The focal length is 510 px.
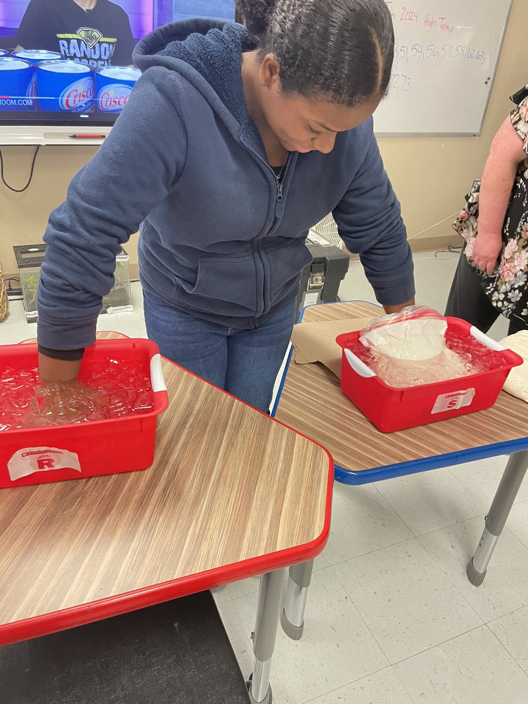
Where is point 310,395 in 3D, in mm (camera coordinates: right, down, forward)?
(98, 93, 1082)

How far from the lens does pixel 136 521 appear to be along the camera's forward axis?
2.34 feet

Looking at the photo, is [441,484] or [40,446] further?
[441,484]

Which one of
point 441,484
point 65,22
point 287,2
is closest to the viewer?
point 287,2

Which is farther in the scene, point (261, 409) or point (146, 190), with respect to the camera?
point (261, 409)

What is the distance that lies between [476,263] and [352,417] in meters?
0.82

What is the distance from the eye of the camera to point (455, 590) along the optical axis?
1.46m

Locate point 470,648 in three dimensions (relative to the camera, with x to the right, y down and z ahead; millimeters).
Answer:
(537, 773, 1324)

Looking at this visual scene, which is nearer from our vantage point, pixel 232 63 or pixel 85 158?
pixel 232 63

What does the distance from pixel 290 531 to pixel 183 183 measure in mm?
548

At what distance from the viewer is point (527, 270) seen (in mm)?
1415

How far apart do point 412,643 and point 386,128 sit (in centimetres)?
289

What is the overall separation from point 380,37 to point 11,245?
258 cm

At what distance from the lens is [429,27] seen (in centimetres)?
297

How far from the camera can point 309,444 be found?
88 cm

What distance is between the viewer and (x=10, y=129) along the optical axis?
2.31 meters

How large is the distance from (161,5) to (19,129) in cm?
86

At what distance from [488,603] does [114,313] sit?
215cm

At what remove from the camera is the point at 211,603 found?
974 millimetres

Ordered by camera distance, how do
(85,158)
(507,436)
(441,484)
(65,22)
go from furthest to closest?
(85,158) → (65,22) → (441,484) → (507,436)

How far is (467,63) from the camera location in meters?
3.21

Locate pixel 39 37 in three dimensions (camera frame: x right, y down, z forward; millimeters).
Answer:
(-956, -1341, 2164)

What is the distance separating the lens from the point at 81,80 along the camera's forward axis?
2.33 m
